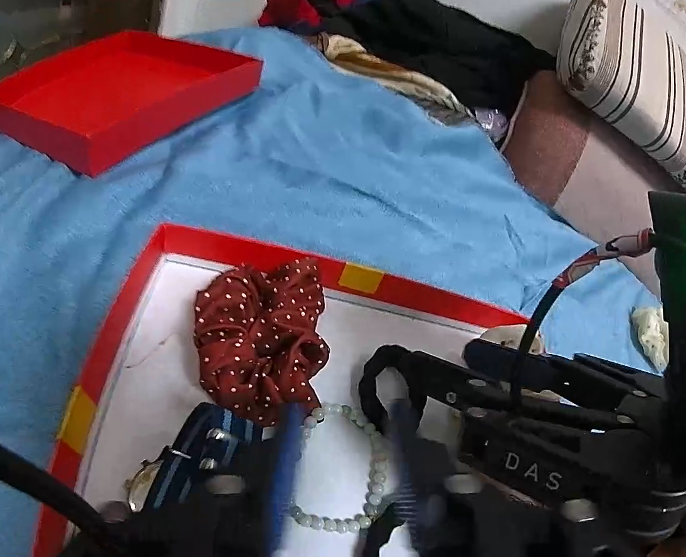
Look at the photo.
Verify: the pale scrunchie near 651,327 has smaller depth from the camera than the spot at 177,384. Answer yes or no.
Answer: no
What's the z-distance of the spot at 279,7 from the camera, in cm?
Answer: The camera is 63.2 cm from the spot at 279,7.
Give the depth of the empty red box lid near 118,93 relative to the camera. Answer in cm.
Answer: That's 32.5 cm.
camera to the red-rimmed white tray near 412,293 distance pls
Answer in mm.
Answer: About 242 mm.
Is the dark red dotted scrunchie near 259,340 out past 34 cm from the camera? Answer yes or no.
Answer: no
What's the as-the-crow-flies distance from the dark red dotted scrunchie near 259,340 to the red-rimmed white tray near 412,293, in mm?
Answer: About 111 mm apart.
